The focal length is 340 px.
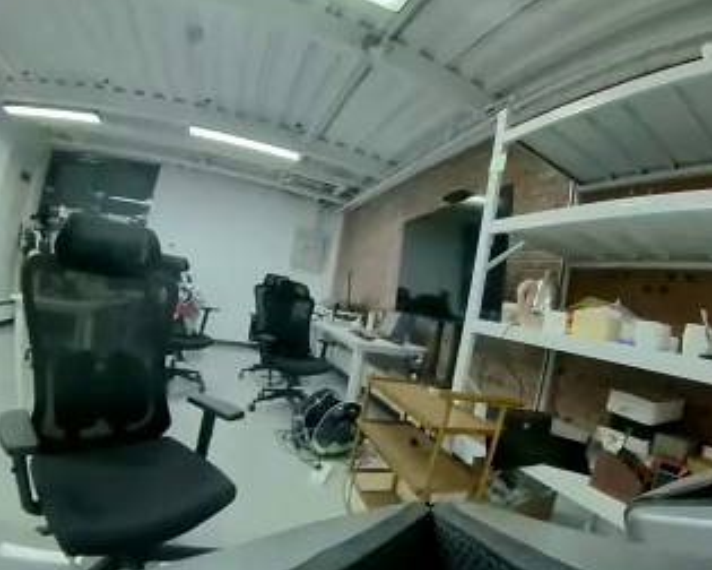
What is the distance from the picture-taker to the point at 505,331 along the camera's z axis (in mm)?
1124

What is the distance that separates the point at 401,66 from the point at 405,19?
31.3 cm

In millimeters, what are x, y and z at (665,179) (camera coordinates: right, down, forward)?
(1310, -518, 1110)

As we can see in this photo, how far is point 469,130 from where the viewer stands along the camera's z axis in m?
2.540

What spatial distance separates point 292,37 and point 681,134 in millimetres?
2509

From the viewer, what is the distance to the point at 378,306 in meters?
3.719

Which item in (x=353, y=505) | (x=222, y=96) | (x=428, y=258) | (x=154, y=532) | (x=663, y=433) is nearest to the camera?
(x=154, y=532)

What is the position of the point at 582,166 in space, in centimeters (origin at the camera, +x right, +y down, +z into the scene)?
(103.3, -59.9, 137.4)

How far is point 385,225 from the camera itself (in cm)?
400.0

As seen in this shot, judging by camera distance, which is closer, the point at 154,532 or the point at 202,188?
the point at 154,532

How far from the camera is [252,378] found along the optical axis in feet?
11.793

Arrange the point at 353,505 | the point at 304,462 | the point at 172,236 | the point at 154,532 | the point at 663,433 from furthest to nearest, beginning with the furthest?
the point at 172,236
the point at 304,462
the point at 353,505
the point at 663,433
the point at 154,532

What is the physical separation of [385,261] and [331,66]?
1990 millimetres

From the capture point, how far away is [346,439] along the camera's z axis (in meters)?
2.014

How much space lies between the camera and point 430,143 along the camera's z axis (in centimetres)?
343.4

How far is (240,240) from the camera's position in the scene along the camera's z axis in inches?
198.09

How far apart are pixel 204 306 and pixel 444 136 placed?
277.7 cm

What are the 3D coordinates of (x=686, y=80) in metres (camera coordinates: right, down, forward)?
(0.890, -0.639, 0.638)

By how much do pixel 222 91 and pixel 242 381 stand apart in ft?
9.468

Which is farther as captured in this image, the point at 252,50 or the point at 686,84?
the point at 252,50

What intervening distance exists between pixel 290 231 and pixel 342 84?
2782mm

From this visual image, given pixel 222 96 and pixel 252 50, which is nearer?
pixel 252 50

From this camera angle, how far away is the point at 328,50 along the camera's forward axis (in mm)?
2413
